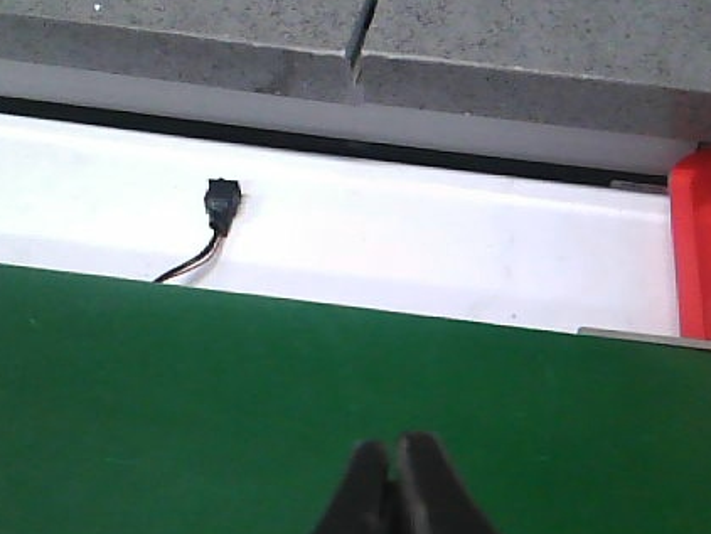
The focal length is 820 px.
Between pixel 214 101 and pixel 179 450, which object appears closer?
pixel 179 450

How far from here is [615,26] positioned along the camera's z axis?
495 mm

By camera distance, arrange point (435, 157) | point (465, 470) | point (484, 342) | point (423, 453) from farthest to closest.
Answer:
point (435, 157)
point (484, 342)
point (465, 470)
point (423, 453)

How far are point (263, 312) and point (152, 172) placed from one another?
0.198m

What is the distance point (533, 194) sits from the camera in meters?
0.540

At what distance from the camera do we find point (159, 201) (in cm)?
54.6

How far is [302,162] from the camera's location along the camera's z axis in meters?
0.567

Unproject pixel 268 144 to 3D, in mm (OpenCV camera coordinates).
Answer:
(-60, -85, 579)

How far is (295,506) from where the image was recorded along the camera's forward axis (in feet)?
1.140

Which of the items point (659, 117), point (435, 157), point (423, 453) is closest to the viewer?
point (423, 453)

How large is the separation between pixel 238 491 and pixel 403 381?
87mm

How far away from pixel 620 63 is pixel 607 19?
0.136 feet

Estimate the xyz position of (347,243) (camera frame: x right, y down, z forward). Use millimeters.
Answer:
(-5, -15, 522)

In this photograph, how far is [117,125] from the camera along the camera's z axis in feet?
1.964

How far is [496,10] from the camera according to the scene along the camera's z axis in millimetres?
511

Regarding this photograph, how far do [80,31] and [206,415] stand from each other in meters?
0.283

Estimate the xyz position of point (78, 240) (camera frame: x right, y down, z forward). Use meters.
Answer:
(-0.173, -0.017, 0.529)

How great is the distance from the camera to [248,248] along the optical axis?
1.709 ft

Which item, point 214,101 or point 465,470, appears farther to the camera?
point 214,101

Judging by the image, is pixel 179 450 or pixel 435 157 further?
pixel 435 157

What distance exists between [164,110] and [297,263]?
0.534 feet

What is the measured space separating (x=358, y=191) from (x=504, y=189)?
9.8 centimetres

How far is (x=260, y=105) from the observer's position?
0.558 meters
